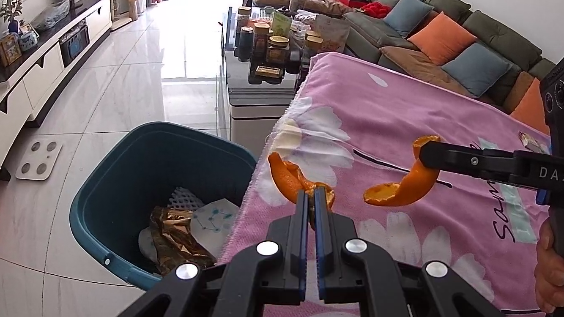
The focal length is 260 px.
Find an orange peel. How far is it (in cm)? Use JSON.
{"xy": [291, 180], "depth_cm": 14.9}
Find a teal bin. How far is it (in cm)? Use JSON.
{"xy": [137, 152], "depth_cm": 26.7}
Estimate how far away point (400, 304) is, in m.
0.052
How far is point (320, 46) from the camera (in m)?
0.990
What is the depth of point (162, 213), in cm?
26.3
